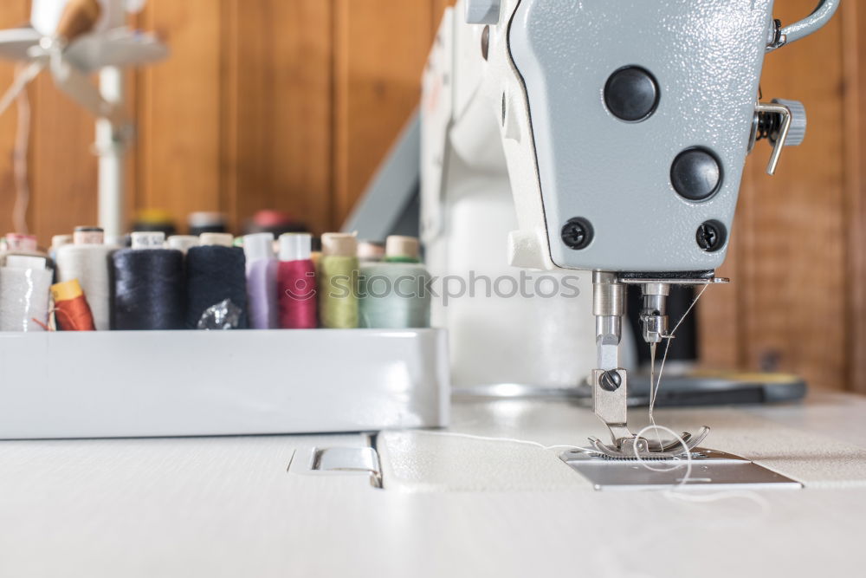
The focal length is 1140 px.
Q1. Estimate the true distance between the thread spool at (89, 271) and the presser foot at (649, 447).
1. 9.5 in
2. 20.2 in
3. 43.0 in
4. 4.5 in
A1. 1

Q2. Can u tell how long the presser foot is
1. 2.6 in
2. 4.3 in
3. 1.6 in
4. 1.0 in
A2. 3

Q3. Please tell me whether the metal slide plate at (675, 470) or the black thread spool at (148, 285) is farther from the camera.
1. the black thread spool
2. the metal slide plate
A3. 1

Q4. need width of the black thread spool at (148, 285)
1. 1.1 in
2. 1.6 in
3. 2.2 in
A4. 2

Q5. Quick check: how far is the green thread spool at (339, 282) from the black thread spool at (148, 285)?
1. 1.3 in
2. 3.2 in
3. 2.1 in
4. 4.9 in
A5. 2

